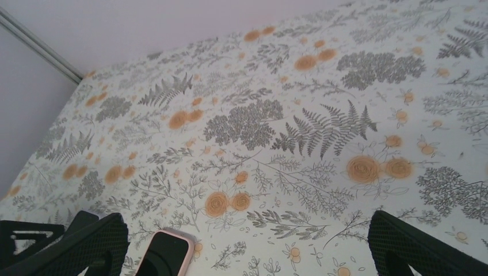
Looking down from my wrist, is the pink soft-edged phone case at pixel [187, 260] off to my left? Yes
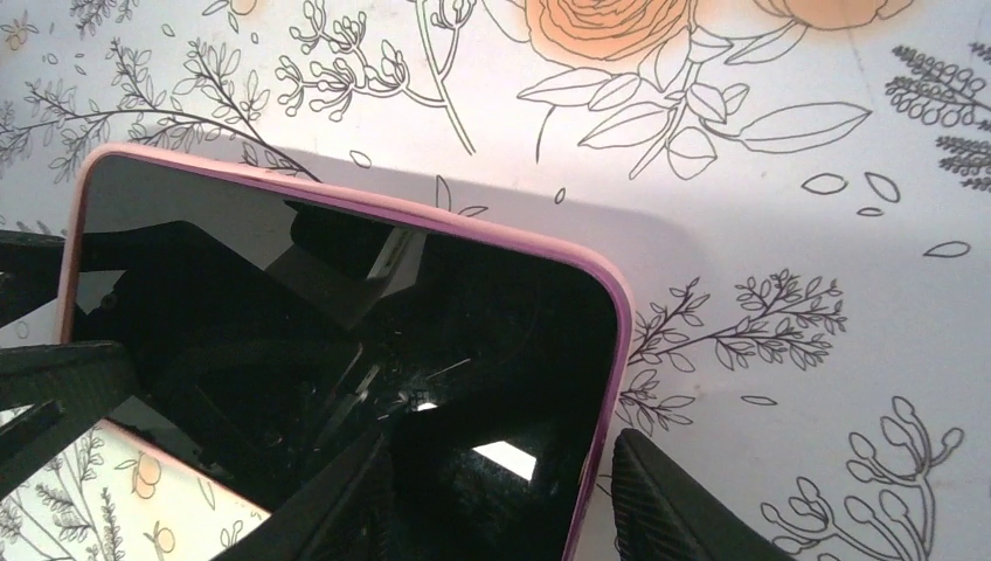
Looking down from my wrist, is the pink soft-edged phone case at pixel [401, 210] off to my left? Yes
